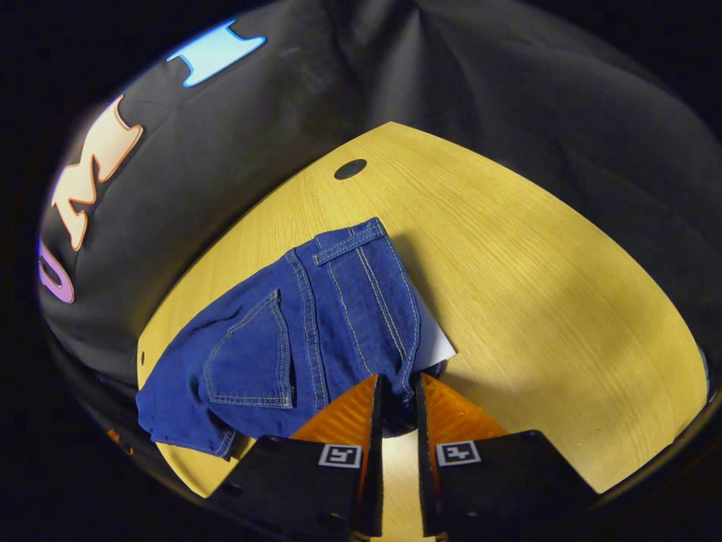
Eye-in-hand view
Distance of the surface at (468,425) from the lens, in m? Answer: 0.070
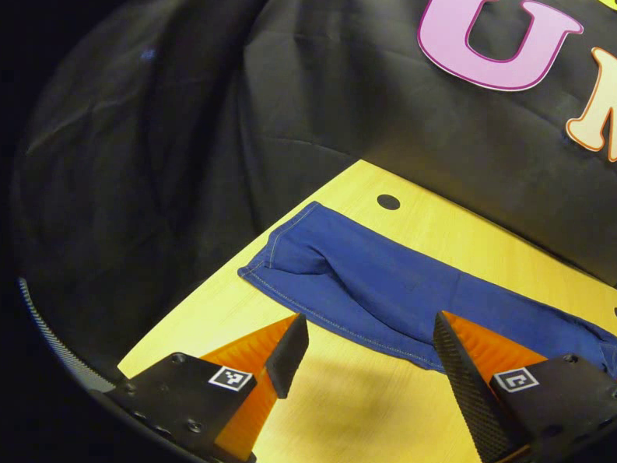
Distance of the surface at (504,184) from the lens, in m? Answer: 0.431
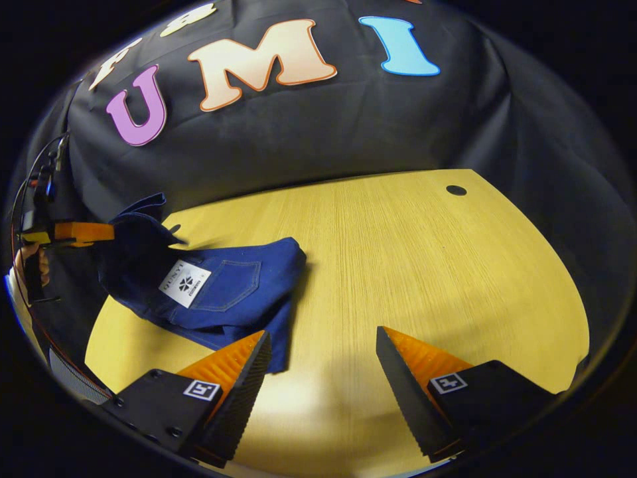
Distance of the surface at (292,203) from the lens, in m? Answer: 0.545
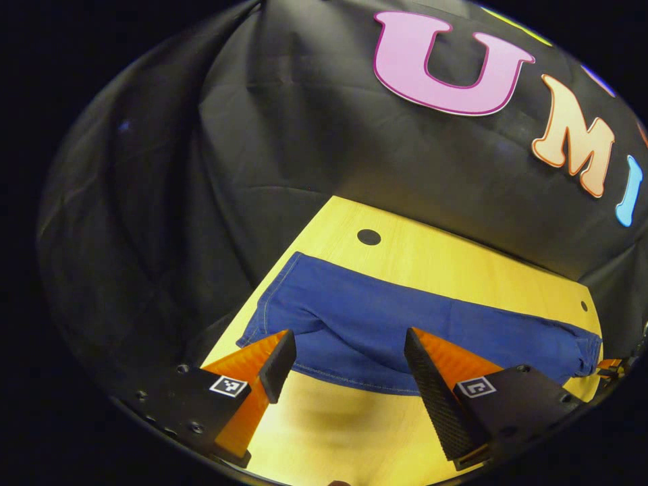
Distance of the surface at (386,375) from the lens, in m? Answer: 0.181
